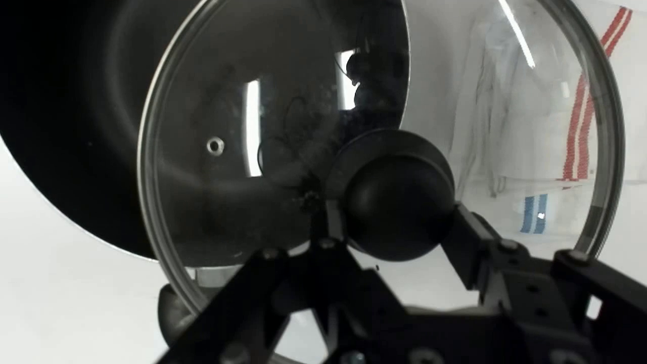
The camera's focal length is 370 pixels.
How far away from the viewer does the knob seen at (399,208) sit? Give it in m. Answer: 0.154 meters
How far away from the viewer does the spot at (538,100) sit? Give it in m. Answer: 0.351 meters
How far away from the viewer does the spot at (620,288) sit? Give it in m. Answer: 0.105 meters
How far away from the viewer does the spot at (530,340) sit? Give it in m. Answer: 0.077 meters
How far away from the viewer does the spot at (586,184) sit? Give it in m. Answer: 0.375 meters
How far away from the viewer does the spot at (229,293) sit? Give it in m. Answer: 0.099 meters
